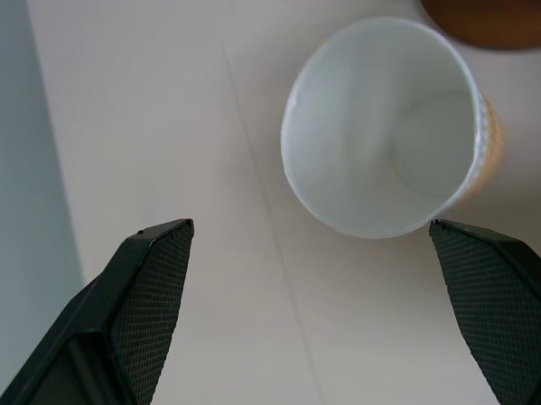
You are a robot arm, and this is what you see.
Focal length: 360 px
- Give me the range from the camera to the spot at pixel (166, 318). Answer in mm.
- About 81mm.
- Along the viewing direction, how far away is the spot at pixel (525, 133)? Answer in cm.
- About 16.7cm.
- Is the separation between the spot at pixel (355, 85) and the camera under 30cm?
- Yes.
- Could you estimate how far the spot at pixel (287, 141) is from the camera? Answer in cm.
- About 15.4cm.
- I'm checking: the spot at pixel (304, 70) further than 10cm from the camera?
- Yes.
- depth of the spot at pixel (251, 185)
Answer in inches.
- About 11.7in.
